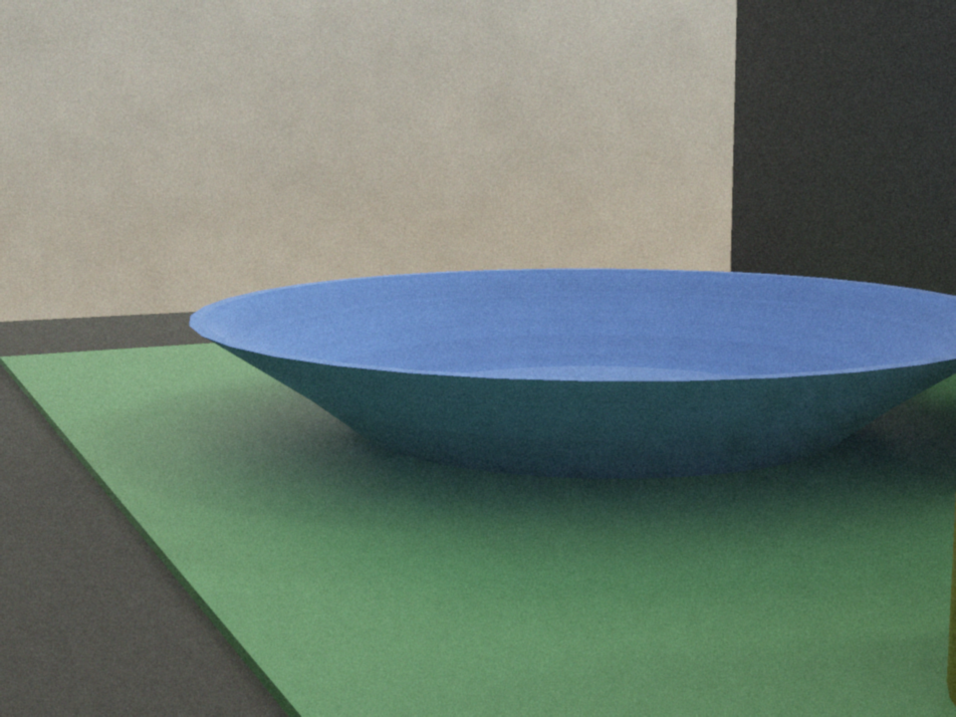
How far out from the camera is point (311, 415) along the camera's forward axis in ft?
1.123

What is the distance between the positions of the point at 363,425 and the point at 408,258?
0.489m

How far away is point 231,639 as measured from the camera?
0.201 meters

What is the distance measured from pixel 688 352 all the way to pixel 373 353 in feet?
0.259

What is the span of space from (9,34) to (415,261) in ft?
0.732

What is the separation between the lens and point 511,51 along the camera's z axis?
0.784 m

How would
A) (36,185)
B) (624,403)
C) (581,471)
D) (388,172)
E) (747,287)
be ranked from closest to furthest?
(624,403) < (581,471) < (747,287) < (36,185) < (388,172)

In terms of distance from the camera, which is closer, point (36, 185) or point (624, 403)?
point (624, 403)

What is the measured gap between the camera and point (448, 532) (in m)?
0.248

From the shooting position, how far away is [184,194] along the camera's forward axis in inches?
28.91

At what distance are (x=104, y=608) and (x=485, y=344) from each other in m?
0.183

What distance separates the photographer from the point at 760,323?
1.259 feet

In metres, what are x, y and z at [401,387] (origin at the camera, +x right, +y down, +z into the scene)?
(-0.013, 0.005, 0.261)

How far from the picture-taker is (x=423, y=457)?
0.971 feet

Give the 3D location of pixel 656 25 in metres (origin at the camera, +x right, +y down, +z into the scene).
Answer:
(0.095, -0.176, 0.812)

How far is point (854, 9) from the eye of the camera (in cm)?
47.0

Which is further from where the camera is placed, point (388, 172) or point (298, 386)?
point (388, 172)

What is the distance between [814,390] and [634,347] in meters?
0.133

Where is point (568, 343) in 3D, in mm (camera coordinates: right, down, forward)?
(23, -4, 391)

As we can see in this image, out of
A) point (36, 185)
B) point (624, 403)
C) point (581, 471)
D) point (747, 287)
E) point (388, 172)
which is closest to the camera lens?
point (624, 403)

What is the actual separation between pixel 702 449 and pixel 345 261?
510mm

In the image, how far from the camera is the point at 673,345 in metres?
0.387
